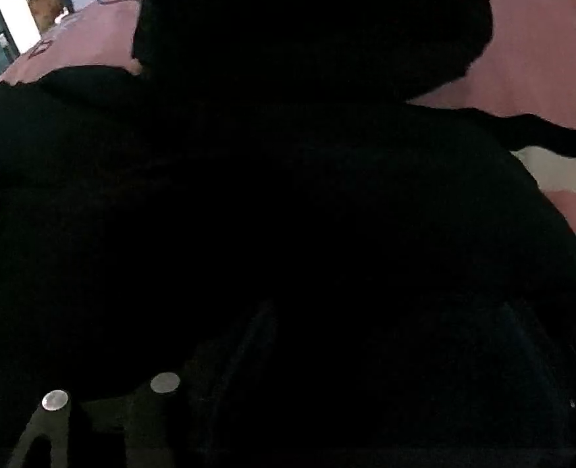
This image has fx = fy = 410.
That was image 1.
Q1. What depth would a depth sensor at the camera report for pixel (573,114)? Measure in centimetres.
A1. 28.1 centimetres

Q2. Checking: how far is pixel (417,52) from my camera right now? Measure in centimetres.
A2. 28.3 centimetres

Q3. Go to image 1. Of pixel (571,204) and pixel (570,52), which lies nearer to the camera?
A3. Pixel (571,204)

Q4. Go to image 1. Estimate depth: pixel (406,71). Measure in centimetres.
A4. 28.4 centimetres

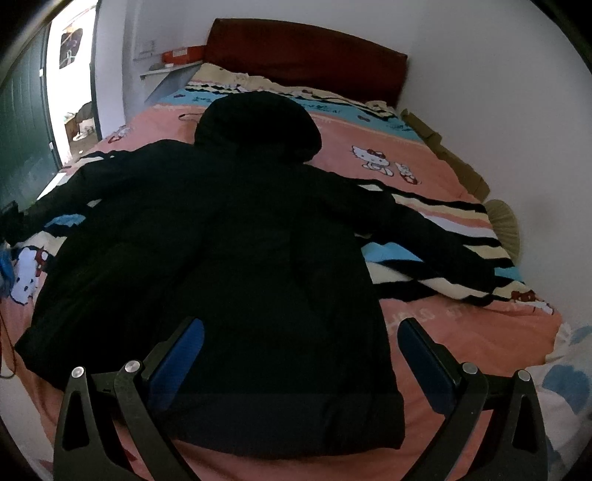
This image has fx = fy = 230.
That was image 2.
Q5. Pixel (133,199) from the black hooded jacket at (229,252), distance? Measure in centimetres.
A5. 22.8 centimetres

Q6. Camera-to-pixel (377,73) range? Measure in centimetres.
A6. 119.3 centimetres

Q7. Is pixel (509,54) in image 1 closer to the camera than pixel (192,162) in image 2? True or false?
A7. True

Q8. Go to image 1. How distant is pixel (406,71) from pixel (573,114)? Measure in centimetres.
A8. 16.0 centimetres

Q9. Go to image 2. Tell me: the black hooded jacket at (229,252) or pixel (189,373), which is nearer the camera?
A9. Pixel (189,373)

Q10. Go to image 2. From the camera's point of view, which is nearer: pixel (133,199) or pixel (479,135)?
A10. Pixel (133,199)

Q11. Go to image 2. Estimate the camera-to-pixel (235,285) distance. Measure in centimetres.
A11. 23.8 centimetres

